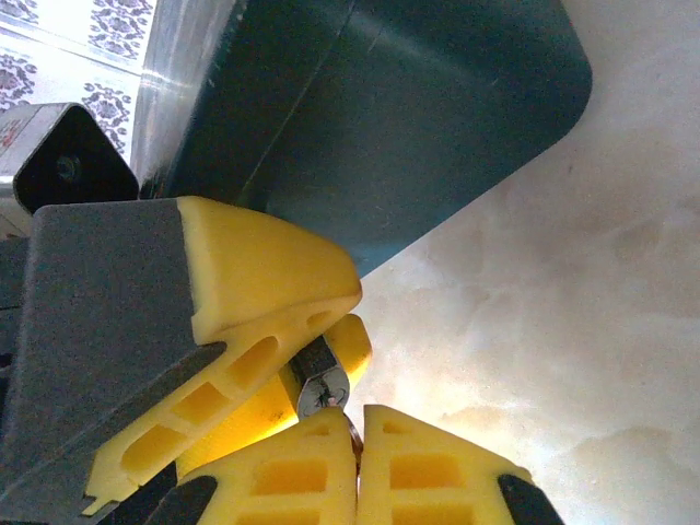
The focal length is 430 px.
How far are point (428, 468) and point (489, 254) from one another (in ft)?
0.21

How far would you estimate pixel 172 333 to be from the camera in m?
0.07

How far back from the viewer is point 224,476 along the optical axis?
0.208 ft

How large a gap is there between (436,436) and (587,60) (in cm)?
9.2

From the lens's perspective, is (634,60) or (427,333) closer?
(634,60)

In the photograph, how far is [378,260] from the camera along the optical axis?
0.502ft

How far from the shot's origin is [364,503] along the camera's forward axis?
0.06m

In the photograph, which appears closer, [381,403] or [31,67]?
[381,403]

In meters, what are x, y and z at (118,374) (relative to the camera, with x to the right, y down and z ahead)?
(-0.034, 0.016, 0.062)

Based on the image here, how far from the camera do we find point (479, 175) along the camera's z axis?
0.370 ft

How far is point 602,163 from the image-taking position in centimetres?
9.6

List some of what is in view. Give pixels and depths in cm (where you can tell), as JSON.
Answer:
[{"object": "key", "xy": [352, 424]}, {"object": "padlock", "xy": [319, 385], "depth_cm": 9.8}]

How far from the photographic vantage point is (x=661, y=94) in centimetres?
8.8

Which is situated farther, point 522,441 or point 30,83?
point 30,83

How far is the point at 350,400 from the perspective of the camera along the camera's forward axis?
162 mm

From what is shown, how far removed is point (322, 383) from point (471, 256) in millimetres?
56

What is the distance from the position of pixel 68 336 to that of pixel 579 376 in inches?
3.88

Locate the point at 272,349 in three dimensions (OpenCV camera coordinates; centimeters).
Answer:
(-1.4, 1.5, 8.1)
